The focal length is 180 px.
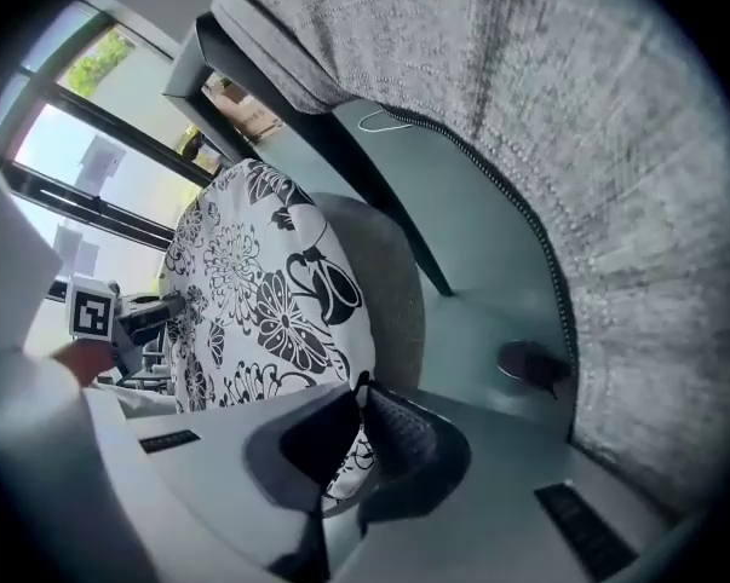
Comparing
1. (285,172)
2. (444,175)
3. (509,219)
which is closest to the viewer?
(509,219)

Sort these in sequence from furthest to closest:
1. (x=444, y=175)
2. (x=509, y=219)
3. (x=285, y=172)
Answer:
(x=285, y=172) > (x=444, y=175) > (x=509, y=219)

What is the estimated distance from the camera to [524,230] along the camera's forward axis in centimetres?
45.3

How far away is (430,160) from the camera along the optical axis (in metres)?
0.614

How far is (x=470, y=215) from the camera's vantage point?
53.0cm

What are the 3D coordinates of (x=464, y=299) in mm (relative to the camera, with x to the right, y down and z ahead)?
(299, 24, 509)

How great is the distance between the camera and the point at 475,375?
1.494 ft

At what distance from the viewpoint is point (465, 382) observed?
46.2cm

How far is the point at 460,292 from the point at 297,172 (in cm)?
105.8

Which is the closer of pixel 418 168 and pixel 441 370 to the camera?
pixel 441 370

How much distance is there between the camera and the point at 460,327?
0.500 meters

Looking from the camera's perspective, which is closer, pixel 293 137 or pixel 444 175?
pixel 444 175

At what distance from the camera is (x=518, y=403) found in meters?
0.383

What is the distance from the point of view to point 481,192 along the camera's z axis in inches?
20.63

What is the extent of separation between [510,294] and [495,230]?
0.685 ft

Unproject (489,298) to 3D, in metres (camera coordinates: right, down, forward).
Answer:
(0.369, 0.019, 0.477)

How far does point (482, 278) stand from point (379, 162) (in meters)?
0.629

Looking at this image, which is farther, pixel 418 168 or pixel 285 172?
pixel 285 172

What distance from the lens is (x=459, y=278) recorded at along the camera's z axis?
52.2cm

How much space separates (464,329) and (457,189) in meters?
0.484

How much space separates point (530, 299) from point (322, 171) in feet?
3.382

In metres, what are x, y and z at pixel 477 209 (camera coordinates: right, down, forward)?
(0.375, -0.274, 0.522)

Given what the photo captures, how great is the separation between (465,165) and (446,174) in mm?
91
